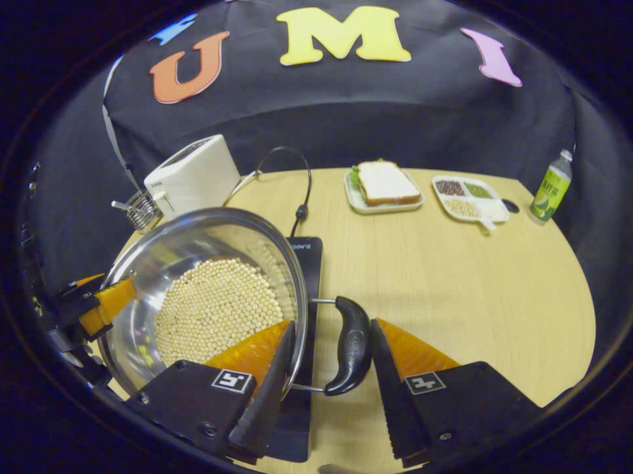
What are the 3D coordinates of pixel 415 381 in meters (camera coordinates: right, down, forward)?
(0.039, 0.067, 0.061)

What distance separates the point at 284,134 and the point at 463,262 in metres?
0.577

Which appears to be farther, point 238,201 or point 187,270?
point 238,201

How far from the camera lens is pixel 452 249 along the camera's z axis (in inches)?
11.61

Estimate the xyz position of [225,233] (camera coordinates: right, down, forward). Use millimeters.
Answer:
(-108, -5, 234)

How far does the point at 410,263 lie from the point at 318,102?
51.7 centimetres

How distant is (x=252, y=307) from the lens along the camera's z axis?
20.5cm

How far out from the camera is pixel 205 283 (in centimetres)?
23.7

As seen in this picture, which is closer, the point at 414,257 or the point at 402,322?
the point at 402,322

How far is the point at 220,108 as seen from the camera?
18.91 inches

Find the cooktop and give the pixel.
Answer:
(304, 263)

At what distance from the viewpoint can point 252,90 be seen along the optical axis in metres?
0.443

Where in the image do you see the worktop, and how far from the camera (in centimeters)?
(469, 296), 22.9 centimeters

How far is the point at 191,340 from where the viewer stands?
183mm

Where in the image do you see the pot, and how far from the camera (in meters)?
(199,296), 0.226 meters

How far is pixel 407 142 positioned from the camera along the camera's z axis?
52.7 cm

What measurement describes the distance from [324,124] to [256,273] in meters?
0.507

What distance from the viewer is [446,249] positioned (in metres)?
0.298

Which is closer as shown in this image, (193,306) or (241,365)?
(241,365)

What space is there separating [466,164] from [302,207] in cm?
57.3
